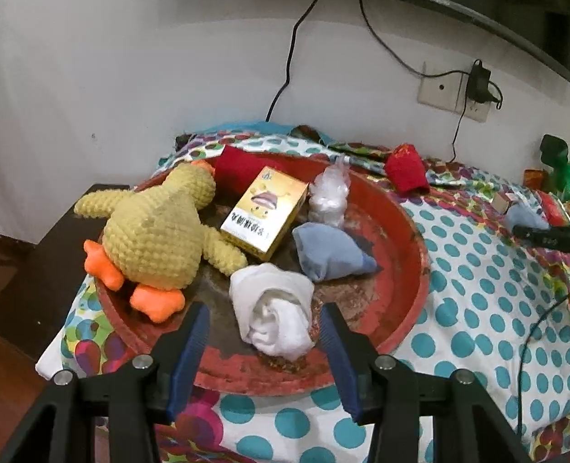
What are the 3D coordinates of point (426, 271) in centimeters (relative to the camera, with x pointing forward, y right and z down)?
(22.6, 12.7, 3.5)

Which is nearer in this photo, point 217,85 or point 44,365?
point 44,365

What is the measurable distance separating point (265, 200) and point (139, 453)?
0.804 ft

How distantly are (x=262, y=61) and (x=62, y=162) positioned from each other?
644mm

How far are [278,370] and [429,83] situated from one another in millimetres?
531

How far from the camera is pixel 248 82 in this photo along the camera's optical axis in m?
0.472

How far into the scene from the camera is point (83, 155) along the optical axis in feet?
1.952

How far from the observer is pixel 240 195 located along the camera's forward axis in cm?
32.6

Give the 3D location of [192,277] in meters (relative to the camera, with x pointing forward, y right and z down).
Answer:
(0.227, -0.079, 0.040)

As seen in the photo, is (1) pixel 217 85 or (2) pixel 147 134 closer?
(1) pixel 217 85

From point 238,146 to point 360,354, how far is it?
397mm

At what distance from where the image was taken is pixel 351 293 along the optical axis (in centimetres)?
25.3

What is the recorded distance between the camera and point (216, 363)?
189 mm

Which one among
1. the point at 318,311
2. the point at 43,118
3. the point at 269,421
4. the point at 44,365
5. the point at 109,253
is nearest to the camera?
the point at 269,421

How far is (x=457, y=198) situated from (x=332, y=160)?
230 millimetres

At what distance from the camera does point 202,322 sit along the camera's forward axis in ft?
0.335

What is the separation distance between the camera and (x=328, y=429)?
0.156 meters

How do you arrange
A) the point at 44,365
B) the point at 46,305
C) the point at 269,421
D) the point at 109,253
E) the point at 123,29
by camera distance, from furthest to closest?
the point at 123,29
the point at 46,305
the point at 44,365
the point at 109,253
the point at 269,421

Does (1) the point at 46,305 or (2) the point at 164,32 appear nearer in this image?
(1) the point at 46,305

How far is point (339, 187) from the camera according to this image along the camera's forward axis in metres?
0.303

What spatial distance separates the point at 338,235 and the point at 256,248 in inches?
3.02

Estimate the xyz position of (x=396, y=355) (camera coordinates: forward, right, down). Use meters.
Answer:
(0.205, 0.095, 0.103)

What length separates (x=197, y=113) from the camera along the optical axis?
0.517 metres
